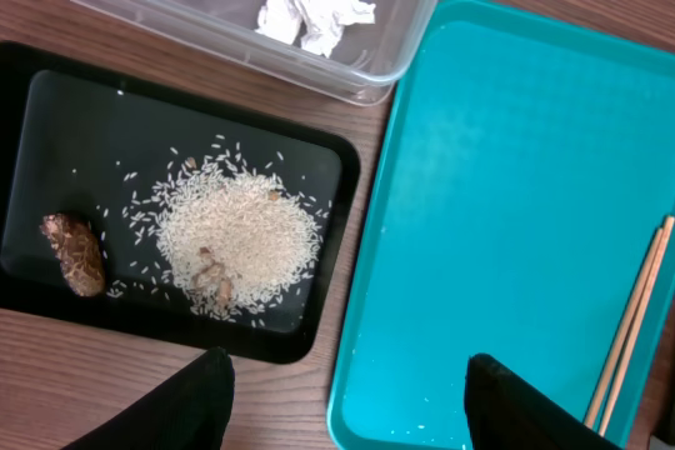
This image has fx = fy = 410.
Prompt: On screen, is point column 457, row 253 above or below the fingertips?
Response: Point column 457, row 253 appears above the fingertips in the photo.

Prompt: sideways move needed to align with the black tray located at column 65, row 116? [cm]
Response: 22.1cm left.

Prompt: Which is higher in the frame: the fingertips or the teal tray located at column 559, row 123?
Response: In the frame, the teal tray located at column 559, row 123 appears higher than the fingertips.

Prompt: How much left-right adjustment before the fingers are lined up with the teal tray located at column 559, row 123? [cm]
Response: Looks like 18.6cm right.

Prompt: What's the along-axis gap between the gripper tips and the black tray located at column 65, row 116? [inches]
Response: 9.6in in the pointing direction.

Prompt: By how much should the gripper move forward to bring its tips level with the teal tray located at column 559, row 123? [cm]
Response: Around 29.5cm forward.

